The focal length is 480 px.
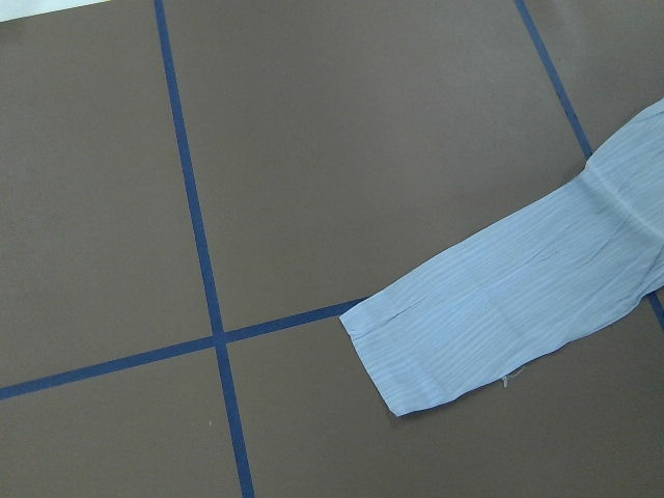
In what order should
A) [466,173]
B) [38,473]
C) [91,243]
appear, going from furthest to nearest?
[466,173]
[91,243]
[38,473]

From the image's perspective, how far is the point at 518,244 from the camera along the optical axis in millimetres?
465

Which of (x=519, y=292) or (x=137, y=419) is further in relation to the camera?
(x=519, y=292)

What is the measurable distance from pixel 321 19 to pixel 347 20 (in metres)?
0.029

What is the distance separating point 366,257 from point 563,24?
1.177ft

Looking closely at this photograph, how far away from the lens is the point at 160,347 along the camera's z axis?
430 millimetres

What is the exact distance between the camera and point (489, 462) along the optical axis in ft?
1.338

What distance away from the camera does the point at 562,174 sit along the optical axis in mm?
489

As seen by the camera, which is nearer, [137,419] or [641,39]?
[137,419]

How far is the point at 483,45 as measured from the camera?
533mm

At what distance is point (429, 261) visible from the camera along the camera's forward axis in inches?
18.04

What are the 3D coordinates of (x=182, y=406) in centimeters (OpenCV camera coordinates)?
(-13.0, 13.3, 41.6)

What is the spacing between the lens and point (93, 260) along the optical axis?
452mm

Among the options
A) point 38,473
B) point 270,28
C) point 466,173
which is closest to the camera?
point 38,473

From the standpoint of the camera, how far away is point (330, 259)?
457mm

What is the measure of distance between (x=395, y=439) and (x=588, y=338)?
19.9 cm

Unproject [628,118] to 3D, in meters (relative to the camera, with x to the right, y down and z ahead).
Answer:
(0.313, -0.141, 0.510)

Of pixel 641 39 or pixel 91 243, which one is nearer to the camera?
pixel 91 243

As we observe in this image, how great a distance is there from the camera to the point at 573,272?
0.458 m

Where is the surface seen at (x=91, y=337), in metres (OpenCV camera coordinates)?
(-0.215, 0.077, 0.431)

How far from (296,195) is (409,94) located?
16.5cm

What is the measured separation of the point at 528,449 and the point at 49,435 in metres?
0.407

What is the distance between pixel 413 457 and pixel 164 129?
1.290 feet
